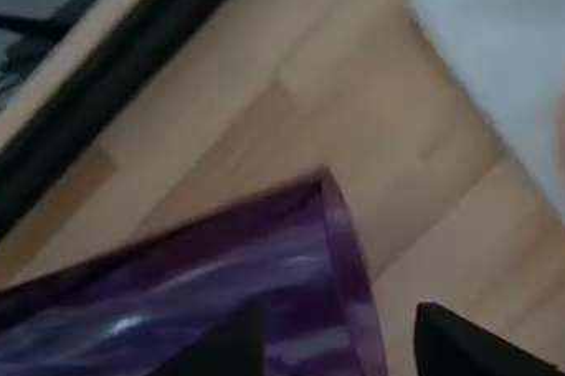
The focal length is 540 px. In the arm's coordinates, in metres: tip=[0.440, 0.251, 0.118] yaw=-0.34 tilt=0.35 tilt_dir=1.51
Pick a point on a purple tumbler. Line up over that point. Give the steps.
Purple tumbler: pixel (166, 327)
Going straight down, the gripper lands at: (352, 304)
Gap right in the picture ≈ -0.060 m
Gap up in the picture ≈ -0.010 m
Picture right, in the arm's axes = (cos(yaw), sin(yaw)) = (cos(-0.34), sin(-0.34)) = (0.943, -0.333)
Picture up, in the arm's axes = (-sin(yaw), cos(yaw)) = (0.333, 0.943)
Move = gap right × picture right + gap up × picture up = -0.060 × (0.943, -0.333) + (-0.010) × (0.333, 0.943) = (-0.060, 0.011) m
New position = tip + move = (0.440, 0.251) + (-0.060, 0.011) = (0.380, 0.262) m
Distance to move = √((-0.060)² + 0.011²) = 0.061 m
Already lined up (within 0.02 m)? 0.061 ≥ 0.02, so no
